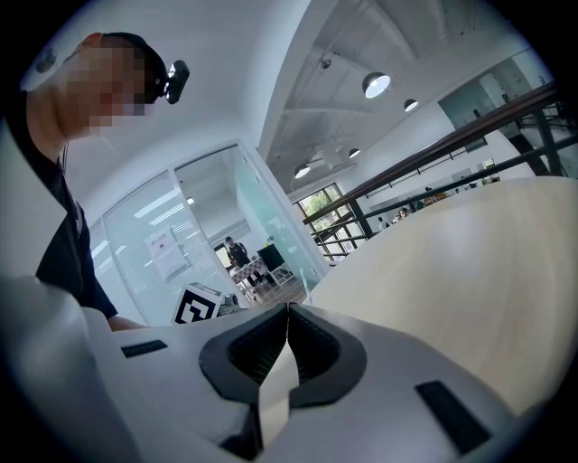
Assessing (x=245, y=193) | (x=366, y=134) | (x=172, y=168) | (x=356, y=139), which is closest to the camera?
(x=172, y=168)

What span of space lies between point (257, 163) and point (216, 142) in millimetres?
614

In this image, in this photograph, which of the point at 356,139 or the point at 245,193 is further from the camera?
the point at 356,139

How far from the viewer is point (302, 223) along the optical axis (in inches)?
64.16

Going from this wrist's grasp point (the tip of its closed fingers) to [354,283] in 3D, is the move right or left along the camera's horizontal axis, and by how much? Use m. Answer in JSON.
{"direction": "right", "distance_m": 0.196}

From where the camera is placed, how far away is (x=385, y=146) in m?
4.326

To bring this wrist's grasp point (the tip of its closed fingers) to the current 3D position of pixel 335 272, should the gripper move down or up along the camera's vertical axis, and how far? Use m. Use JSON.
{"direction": "down", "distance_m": 0.101}

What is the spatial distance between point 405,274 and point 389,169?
0.734 m

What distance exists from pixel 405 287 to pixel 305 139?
4917 millimetres

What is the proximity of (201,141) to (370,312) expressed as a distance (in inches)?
84.10

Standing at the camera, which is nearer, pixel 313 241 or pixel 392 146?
pixel 313 241

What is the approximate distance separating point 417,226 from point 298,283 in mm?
2370

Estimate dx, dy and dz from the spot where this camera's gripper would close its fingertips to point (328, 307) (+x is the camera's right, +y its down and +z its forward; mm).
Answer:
(111, 152, 235)

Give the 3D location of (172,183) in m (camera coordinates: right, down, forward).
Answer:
(-1.306, -0.545, 1.180)

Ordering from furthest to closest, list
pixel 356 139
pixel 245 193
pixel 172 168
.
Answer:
pixel 356 139 → pixel 245 193 → pixel 172 168

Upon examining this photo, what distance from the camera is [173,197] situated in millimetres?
1177

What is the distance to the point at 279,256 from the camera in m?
2.615

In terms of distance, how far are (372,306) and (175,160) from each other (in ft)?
6.802

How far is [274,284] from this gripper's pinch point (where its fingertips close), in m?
3.362

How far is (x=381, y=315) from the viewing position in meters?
0.218

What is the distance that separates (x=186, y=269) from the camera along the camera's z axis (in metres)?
1.146

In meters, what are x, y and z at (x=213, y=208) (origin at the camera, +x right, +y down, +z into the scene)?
(-2.121, -0.663, 3.457)

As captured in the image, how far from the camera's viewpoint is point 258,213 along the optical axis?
2.224 metres

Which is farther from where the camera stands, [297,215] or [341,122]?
[341,122]

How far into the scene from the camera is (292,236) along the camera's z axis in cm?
166.8

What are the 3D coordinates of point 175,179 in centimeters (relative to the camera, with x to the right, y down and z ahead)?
(-126.9, -58.6, 119.3)

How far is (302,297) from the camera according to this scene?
1.956m
